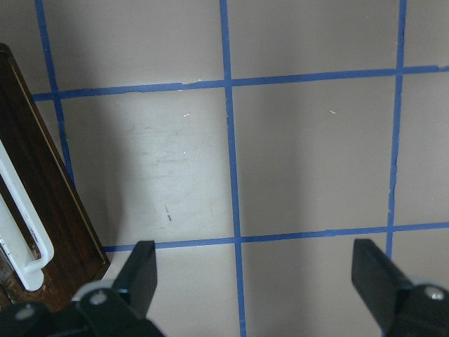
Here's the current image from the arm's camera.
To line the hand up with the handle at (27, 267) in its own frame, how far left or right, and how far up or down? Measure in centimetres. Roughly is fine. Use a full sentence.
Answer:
In the gripper's own frame, pointing the fingers straight at the handle at (27, 267) calls for a shift of 22 cm to the left and 9 cm down.
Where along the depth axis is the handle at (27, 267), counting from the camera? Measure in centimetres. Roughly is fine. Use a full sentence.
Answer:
The range from the camera to the handle at (27, 267) is 33 cm.
